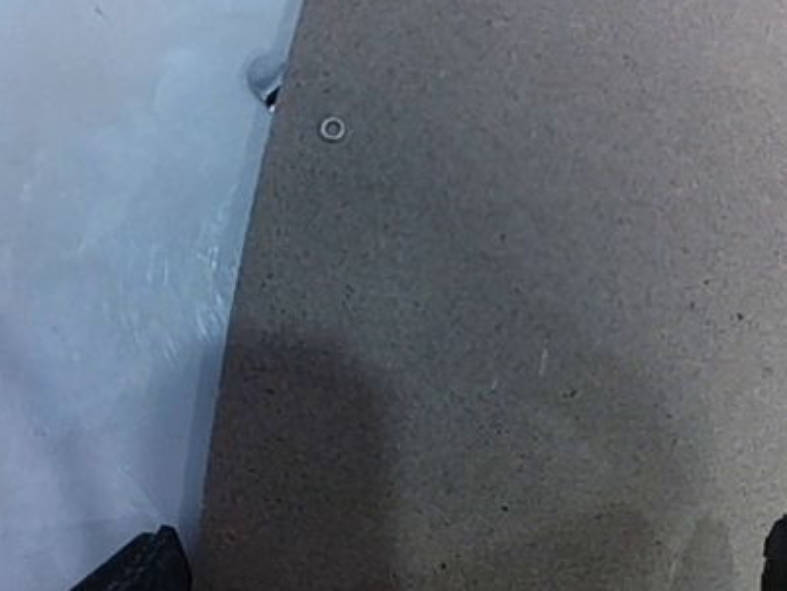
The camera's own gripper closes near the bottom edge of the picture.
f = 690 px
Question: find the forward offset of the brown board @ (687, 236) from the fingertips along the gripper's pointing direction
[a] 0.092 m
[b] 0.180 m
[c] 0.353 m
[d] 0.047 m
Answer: d

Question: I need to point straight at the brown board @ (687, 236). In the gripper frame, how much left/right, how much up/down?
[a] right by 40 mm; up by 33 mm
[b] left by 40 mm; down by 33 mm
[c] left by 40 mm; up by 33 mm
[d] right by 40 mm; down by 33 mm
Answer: a

